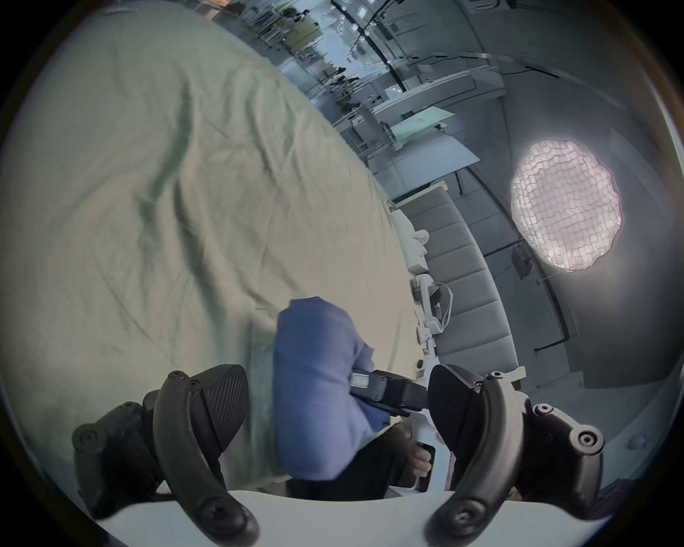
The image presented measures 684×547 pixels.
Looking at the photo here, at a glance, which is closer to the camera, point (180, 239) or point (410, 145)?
point (180, 239)

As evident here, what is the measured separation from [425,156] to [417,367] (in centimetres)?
344.7

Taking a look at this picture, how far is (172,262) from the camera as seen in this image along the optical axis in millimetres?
115

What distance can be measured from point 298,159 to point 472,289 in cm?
85.9

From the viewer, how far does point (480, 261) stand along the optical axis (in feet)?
2.676

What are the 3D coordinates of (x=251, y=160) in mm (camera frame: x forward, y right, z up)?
(231, -125, 156)

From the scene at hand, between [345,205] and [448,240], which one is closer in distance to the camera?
[345,205]

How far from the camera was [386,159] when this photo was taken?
352.9 cm

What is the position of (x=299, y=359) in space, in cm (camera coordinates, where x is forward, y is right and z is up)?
(13.5, -3.1, -6.1)

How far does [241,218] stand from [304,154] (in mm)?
280

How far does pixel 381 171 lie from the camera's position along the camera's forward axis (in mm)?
3413

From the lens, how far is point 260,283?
18.4cm

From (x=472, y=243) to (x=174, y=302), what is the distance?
1098 mm

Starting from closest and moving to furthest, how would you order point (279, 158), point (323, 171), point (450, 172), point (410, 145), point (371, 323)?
point (279, 158) → point (371, 323) → point (323, 171) → point (450, 172) → point (410, 145)

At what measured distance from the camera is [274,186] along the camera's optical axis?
0.258 m

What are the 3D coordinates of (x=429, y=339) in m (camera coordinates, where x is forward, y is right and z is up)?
(0.670, 0.316, -0.239)

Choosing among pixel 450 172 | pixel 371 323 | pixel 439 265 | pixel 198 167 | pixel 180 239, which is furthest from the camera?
pixel 450 172

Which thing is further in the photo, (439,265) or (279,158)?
(439,265)

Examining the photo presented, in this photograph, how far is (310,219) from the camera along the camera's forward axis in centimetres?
31.2

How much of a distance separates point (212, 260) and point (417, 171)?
10.989 ft

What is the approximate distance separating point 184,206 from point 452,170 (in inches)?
122.53

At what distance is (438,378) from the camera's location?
0.088 meters

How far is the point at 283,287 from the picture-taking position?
210 millimetres
